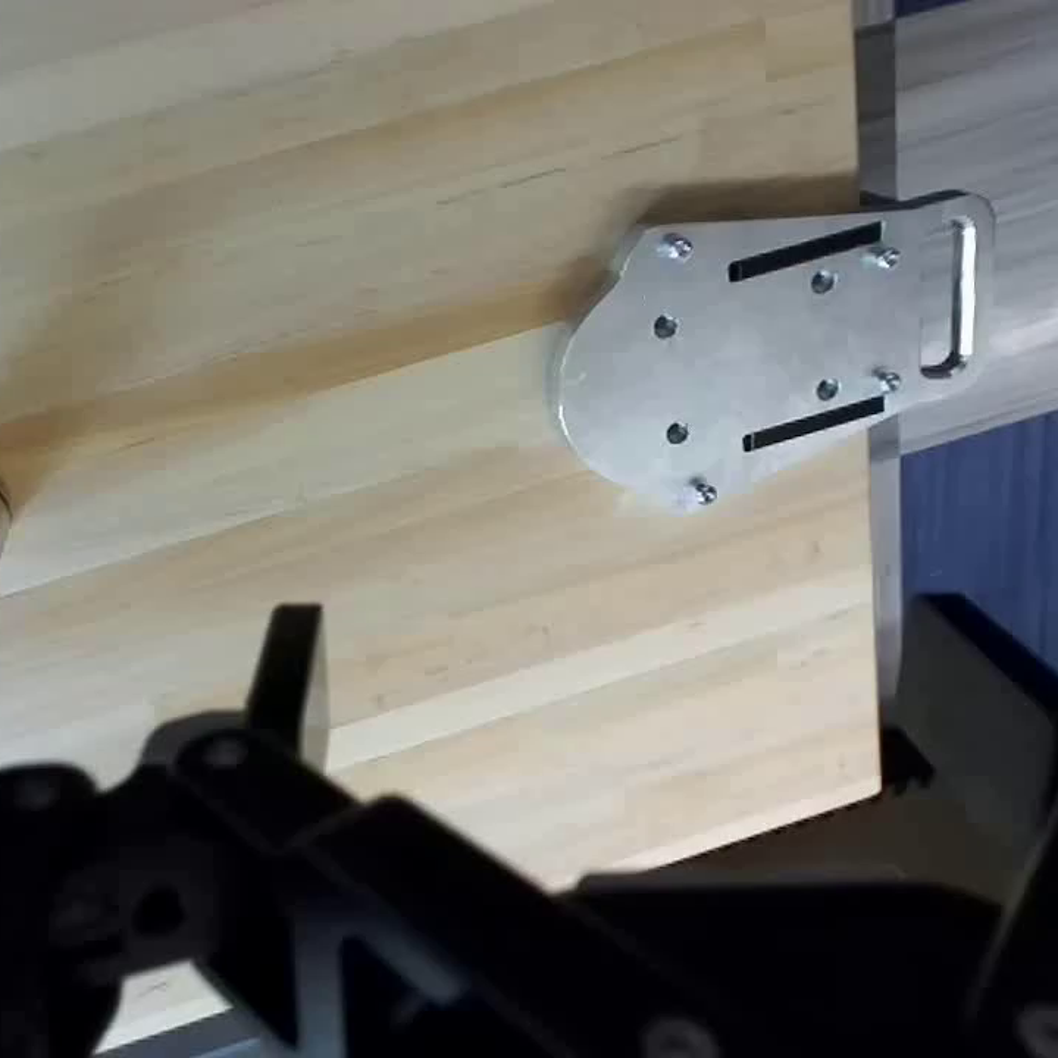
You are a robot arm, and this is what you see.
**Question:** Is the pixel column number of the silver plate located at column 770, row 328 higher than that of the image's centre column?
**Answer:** yes

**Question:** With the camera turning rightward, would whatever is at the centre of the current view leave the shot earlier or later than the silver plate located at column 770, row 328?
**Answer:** earlier

